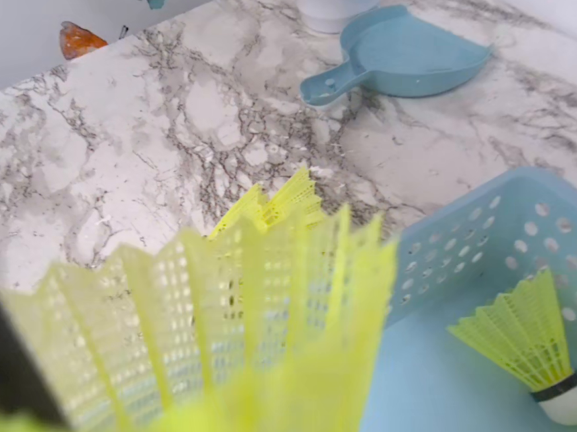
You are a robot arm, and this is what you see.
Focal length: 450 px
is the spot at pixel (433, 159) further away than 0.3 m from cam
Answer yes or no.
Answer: Yes
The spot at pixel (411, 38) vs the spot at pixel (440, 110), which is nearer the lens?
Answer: The spot at pixel (440, 110)
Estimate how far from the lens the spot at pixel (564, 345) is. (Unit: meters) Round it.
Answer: 0.25 m
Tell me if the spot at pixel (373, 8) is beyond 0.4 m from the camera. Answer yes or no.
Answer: Yes
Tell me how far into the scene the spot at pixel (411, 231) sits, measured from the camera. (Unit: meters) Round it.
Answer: 0.25 m
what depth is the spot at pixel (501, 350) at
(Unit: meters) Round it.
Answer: 0.25 m
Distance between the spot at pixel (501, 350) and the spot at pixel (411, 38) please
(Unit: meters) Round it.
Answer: 0.37 m
